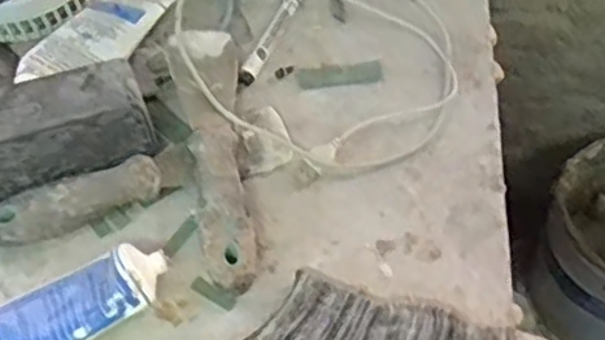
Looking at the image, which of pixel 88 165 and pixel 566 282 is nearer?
pixel 88 165

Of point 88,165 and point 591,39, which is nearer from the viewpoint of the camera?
point 88,165

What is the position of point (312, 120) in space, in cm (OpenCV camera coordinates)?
(0.7, -3.3, 51.5)

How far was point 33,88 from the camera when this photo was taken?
46.4 centimetres

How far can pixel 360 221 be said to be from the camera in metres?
0.475

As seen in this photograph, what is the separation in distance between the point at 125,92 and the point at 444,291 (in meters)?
0.221

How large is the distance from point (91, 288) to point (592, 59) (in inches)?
38.27

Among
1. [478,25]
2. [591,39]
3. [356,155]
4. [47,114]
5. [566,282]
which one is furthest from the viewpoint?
[566,282]

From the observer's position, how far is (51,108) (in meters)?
0.455

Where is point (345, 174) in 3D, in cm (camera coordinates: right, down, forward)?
(2.8, 0.3, 48.7)

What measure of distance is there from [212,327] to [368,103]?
183 mm

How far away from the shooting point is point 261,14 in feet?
1.847

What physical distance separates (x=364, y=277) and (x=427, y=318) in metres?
0.050

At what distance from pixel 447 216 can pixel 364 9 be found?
6.88 inches

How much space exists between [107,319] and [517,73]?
94.9cm

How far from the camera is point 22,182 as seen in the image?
478mm

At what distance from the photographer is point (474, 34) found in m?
0.545

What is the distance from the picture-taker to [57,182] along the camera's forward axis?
471 mm

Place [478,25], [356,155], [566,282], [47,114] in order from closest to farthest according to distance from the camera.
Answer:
[47,114] → [356,155] → [478,25] → [566,282]

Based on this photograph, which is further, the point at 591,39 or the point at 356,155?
the point at 591,39

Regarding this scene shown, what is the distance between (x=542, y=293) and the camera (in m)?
1.386

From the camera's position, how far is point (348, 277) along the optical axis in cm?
45.6

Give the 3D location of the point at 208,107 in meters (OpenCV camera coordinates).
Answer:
(-0.061, -0.041, 0.504)
